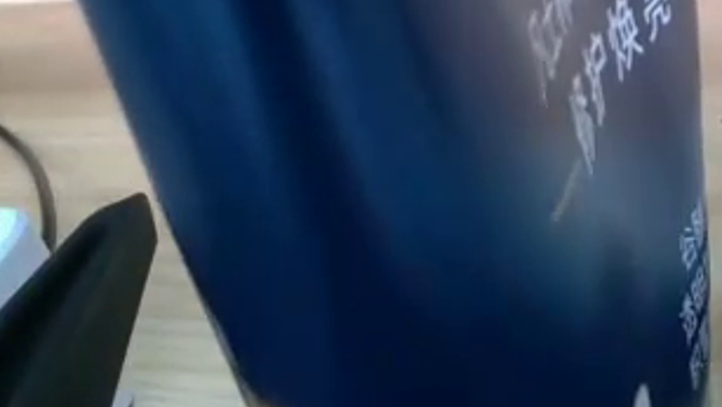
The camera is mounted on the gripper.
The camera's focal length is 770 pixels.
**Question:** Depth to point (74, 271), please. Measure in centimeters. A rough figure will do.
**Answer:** 10 cm.

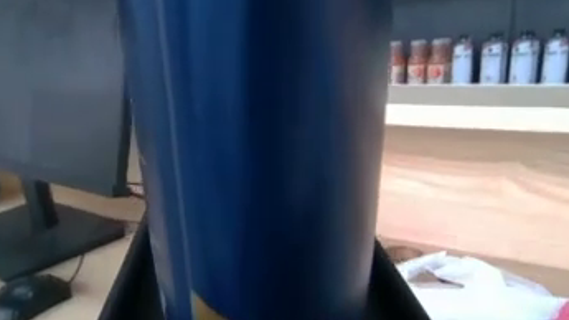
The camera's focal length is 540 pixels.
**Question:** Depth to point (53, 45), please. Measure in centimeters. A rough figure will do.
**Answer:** 56 cm.

